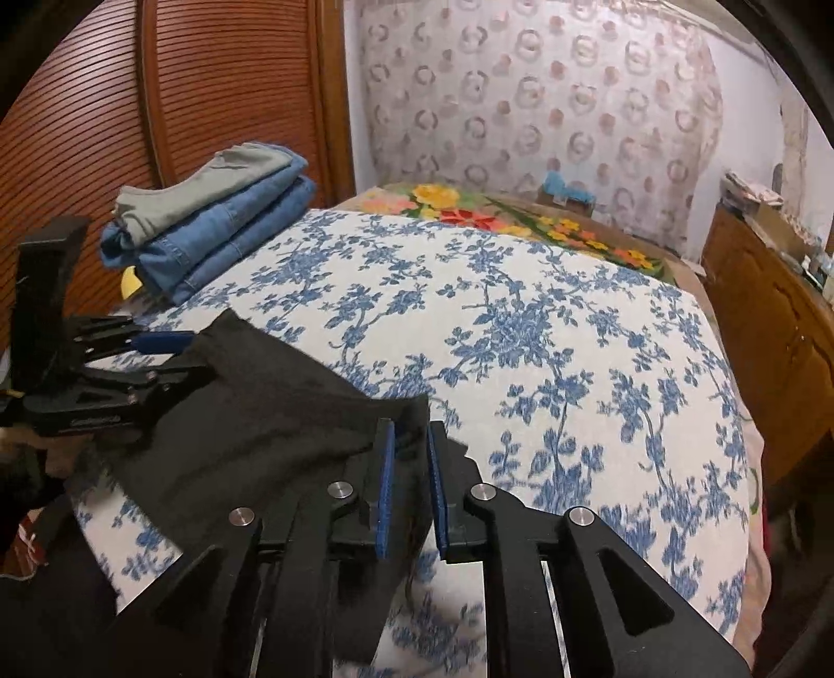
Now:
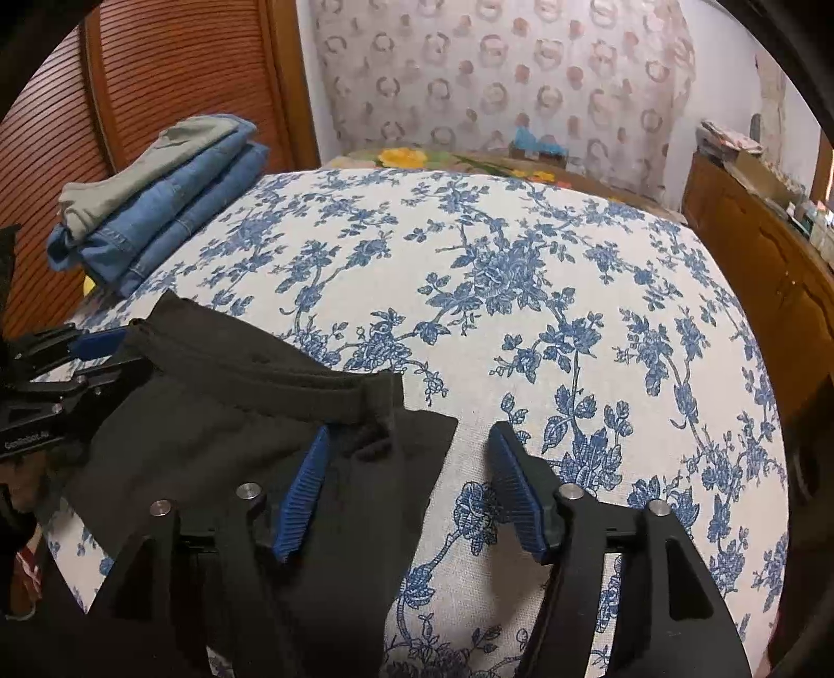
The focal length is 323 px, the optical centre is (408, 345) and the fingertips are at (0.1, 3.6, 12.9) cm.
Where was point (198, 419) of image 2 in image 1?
[257, 423]
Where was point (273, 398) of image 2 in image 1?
[328, 410]
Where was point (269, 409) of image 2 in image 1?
[323, 420]
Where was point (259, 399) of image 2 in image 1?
[315, 411]
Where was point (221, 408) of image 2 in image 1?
[279, 416]
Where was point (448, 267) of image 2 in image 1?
[471, 323]
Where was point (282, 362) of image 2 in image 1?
[332, 387]
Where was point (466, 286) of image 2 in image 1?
[484, 341]
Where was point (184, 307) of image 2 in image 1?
[243, 327]
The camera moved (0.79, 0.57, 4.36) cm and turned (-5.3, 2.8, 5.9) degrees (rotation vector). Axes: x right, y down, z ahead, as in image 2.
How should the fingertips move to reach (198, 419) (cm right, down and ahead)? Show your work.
In image 1: (257, 423)
Lens distortion: too large to triangulate
Depth by eye ≈ 12.0 cm
Right of the camera ≈ -9.4 cm
Down from the camera ≈ 3.3 cm
From the fingertips = (right, down, depth) − fingertips = (-9.4, 3.3, 12.0) − (0.1, 3.6, 12.9) = (-9.5, -0.3, -0.9) cm
Would the fingertips close on that exact spot? no
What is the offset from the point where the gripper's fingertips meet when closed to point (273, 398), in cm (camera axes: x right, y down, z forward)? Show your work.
In image 1: (328, 410)
Lens distortion: too large to triangulate
Depth by eye ≈ 12.3 cm
Right of the camera ≈ -5.5 cm
Down from the camera ≈ 2.2 cm
From the fingertips = (right, down, depth) − fingertips = (-5.5, 2.2, 12.3) − (0.1, 3.6, 12.9) = (-5.6, -1.4, -0.6) cm
Would the fingertips close on that exact spot? no
